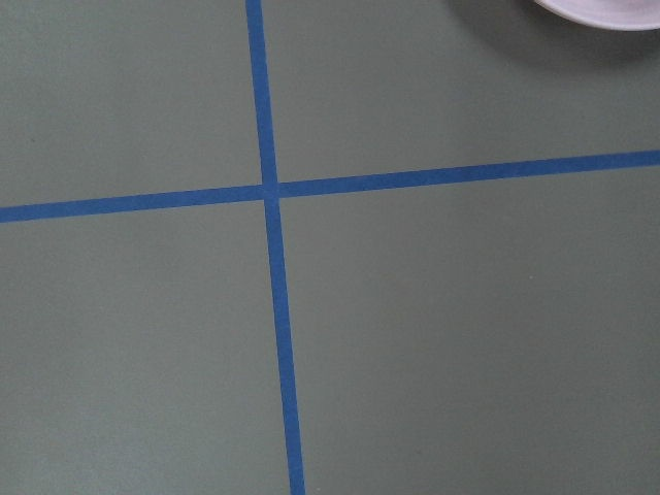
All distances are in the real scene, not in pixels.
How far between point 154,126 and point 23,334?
16.6 cm

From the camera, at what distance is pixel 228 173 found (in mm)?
314

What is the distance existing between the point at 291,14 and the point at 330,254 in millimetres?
156

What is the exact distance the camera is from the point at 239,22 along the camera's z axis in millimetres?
307

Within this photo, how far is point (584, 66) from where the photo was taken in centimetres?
30.9

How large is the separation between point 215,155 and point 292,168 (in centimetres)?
5.1

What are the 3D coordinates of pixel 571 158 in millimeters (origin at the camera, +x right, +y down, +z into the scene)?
(158, -60, 313)

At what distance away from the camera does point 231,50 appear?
30.8cm

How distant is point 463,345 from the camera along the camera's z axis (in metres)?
0.321

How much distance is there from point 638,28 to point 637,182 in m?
0.095

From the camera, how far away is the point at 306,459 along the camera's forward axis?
1.072 feet

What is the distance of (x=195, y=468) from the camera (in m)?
0.327

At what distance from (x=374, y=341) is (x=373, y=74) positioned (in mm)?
175

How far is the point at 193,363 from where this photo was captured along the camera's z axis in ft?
1.057

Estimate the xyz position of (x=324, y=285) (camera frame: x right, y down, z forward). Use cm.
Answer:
(-0.4, 2.4, 31.9)

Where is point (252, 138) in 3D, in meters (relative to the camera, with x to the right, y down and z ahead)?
(-0.051, -0.072, 0.312)

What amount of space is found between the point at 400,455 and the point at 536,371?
10.8cm

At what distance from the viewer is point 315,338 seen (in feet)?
1.054
